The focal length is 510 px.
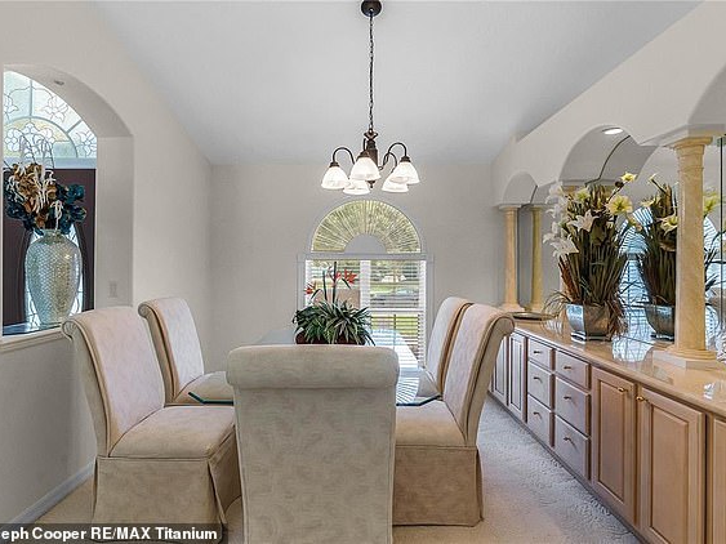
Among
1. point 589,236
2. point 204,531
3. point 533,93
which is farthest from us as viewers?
point 533,93

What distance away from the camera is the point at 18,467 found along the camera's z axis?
8.01ft

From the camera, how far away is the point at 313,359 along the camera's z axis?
5.89 ft

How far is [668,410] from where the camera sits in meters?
2.04

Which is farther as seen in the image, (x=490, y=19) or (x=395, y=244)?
(x=395, y=244)

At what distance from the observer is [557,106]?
13.9 feet

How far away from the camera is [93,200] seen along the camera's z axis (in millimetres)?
4943

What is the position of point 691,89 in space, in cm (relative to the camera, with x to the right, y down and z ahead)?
(144, -80, 223)

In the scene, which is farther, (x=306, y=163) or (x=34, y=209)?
(x=306, y=163)

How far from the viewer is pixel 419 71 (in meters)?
3.84

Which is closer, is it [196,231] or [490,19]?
[490,19]

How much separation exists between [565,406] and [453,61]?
2.50 m

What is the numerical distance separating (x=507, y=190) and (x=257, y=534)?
12.7 ft

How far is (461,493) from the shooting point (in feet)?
8.06

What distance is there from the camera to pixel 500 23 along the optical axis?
10.9 feet

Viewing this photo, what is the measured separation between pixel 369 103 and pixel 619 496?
3.33 m

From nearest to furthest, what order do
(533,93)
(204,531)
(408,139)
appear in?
(204,531) → (533,93) → (408,139)

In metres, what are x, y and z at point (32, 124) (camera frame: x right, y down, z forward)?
(-3.03, -1.36, 4.65)

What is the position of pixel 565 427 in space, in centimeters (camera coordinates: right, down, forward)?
(120, 92, 303)

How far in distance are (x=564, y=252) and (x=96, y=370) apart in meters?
2.69

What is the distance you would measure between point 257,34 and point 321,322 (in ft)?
7.34

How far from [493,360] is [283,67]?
8.86 ft

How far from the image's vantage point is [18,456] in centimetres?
244
